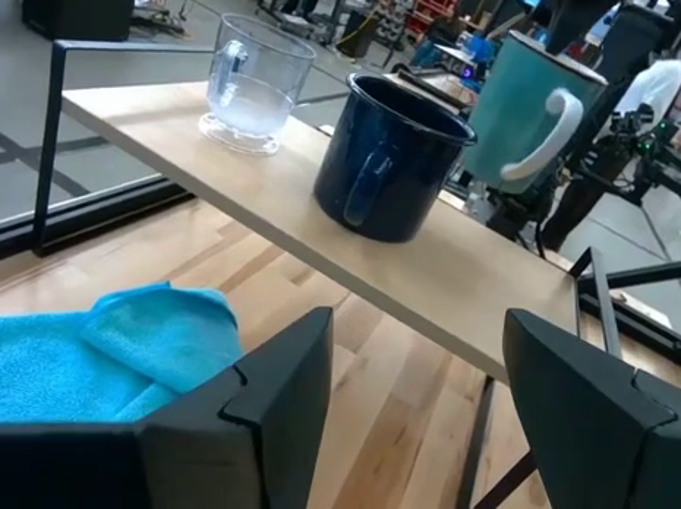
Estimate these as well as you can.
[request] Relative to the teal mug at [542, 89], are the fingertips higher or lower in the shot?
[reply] lower
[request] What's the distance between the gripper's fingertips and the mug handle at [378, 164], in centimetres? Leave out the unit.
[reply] 20.6
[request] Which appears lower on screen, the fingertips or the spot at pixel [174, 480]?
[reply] the spot at pixel [174, 480]
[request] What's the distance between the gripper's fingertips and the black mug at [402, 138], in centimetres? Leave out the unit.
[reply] 20.6
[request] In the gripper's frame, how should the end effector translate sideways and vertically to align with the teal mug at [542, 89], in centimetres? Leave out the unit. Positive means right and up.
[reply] 11.0, 4.7
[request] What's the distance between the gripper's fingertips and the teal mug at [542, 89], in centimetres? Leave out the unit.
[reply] 31.0
